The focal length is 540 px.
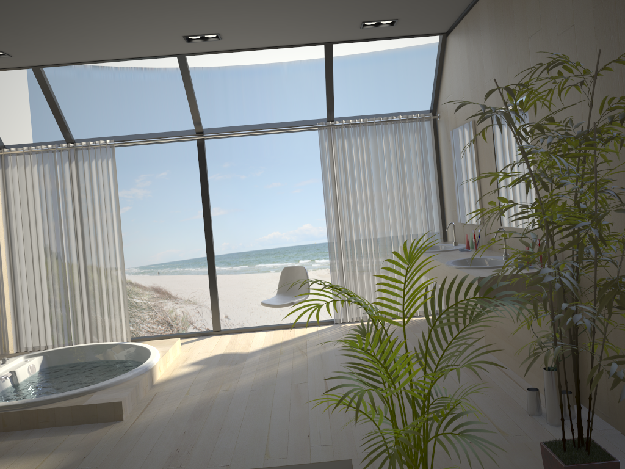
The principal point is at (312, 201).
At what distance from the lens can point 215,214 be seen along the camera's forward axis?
15715 millimetres

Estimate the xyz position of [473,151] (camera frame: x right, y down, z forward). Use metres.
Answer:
(1.35, -0.42, 4.52)

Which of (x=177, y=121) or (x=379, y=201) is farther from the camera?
(x=177, y=121)

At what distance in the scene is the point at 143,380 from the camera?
391 centimetres

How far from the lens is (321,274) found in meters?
15.9

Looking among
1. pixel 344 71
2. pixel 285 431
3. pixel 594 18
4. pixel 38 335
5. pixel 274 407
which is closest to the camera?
pixel 594 18

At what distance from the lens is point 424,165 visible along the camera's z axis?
18.4ft

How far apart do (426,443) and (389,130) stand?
407cm

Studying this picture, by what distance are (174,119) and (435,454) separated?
14.1 meters

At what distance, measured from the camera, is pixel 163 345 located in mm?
4849

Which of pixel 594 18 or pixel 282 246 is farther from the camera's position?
pixel 282 246

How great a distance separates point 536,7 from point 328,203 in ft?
9.42

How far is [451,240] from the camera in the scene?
18.1ft

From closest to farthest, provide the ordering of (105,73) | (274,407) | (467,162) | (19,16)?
(274,407) < (19,16) < (467,162) < (105,73)

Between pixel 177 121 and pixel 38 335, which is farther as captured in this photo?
pixel 177 121

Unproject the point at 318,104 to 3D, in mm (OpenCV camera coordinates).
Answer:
(171, -2883, 15912)

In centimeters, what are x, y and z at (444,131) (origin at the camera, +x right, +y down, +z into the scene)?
(133, -71, 542)

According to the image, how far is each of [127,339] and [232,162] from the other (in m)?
10.6

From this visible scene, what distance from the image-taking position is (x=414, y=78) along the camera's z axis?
50.7 ft

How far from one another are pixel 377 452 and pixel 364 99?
13755mm

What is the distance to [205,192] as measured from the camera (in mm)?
5644

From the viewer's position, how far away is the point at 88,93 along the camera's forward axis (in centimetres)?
1453

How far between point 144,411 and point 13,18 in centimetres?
286
